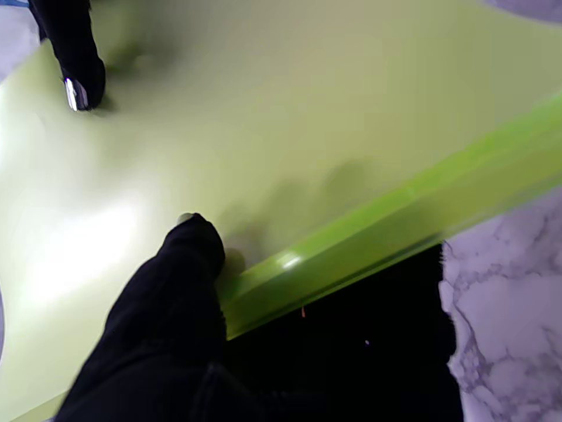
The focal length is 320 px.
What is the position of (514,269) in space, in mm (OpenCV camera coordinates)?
(143, 36, 213)

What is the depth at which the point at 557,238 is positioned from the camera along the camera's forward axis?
189 millimetres

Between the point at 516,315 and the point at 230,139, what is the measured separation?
0.21 metres

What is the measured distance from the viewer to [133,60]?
0.595ft

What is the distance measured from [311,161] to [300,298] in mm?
58

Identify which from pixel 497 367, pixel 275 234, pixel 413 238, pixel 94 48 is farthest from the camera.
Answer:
pixel 497 367

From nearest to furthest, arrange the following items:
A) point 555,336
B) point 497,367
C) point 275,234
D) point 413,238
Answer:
point 413,238 < point 275,234 < point 555,336 < point 497,367

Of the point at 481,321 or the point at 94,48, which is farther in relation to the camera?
the point at 481,321

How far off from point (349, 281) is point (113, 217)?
0.13 m

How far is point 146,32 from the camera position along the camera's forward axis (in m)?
0.18

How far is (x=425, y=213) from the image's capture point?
0.338ft

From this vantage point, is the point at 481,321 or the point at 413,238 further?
the point at 481,321

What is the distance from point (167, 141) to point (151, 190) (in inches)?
1.10

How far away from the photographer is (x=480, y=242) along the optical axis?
0.23 meters

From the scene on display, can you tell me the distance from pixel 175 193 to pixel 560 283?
212 millimetres

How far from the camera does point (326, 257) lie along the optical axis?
0.360ft

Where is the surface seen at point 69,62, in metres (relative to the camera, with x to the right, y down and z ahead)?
(-0.108, -0.076, 0.154)

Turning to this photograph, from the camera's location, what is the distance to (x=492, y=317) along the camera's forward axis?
0.753 feet

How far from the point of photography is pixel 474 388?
0.808 feet

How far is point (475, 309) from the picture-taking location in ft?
0.79

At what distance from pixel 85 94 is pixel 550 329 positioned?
11.38 inches

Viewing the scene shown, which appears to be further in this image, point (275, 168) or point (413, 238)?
point (275, 168)

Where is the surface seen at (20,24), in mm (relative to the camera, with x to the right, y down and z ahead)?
(-621, -446, 706)
